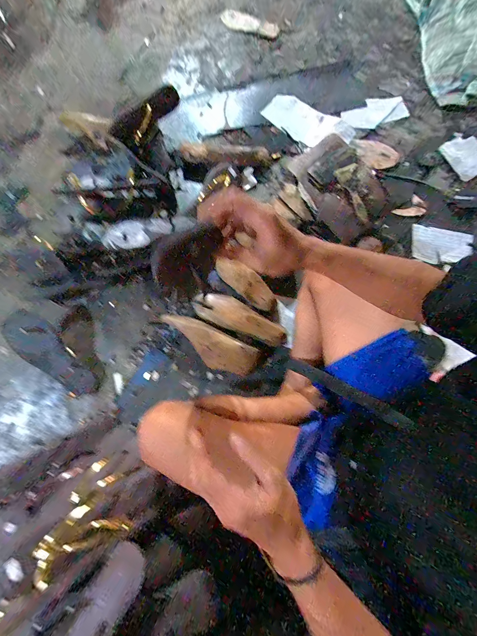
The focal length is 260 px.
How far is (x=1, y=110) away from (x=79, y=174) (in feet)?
1.53

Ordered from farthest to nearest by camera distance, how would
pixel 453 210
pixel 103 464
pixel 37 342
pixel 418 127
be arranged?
pixel 418 127 → pixel 453 210 → pixel 37 342 → pixel 103 464

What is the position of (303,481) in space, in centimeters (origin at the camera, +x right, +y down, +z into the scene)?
(10.1, 25.3, 40.0)

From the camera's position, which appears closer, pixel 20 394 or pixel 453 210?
pixel 20 394

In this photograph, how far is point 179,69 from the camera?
0.88 m

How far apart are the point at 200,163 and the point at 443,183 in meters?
0.70

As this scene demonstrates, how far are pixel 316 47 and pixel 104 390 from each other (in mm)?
1280

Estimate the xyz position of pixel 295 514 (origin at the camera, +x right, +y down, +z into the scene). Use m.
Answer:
(0.059, 0.203, 0.266)

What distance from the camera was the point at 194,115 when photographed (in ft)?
2.68

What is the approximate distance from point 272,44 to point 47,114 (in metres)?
0.82

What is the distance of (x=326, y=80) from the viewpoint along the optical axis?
868 mm

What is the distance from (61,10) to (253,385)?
5.017 feet

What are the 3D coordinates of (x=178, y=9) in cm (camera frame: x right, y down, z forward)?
(-22.2, -114.7, 96.0)

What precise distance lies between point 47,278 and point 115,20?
1.11m

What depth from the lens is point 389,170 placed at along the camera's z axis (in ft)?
2.47

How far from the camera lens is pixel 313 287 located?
541 mm

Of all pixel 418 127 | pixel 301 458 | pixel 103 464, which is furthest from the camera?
pixel 418 127

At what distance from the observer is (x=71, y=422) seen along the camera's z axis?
617 millimetres

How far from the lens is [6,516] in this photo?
1.474 feet

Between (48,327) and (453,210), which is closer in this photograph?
(48,327)

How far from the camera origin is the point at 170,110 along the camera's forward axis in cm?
77.7

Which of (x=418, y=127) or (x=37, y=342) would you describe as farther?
(x=418, y=127)

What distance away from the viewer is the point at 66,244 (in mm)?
651
